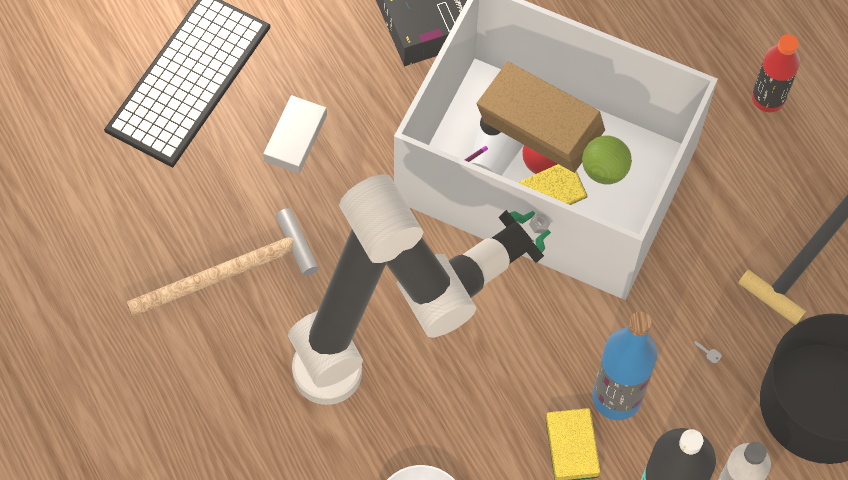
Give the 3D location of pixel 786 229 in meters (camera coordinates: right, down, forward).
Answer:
(0.575, -0.017, 3.031)

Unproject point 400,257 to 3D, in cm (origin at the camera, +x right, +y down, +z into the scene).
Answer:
(-3.1, 2.3, 254.5)

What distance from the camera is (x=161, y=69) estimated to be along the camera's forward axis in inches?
122.69

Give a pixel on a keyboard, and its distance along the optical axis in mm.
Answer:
(187, 79), 3109 mm

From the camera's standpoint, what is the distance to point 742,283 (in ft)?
9.749

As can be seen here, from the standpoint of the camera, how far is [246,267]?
2969 millimetres

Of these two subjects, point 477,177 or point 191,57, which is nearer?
point 477,177

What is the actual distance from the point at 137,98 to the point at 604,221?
2.671ft

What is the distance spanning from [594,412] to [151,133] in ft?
2.745

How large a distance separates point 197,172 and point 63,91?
26.9cm

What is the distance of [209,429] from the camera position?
9.439 feet

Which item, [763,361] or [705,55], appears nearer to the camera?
[763,361]

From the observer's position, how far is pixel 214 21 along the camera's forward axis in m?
3.156

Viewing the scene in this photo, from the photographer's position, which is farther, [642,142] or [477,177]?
[642,142]

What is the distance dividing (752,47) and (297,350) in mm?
945

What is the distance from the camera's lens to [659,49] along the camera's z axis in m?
3.165

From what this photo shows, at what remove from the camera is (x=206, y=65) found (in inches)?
122.91

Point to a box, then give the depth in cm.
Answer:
[540,116], 288.4 cm

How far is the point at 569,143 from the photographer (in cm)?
285.5
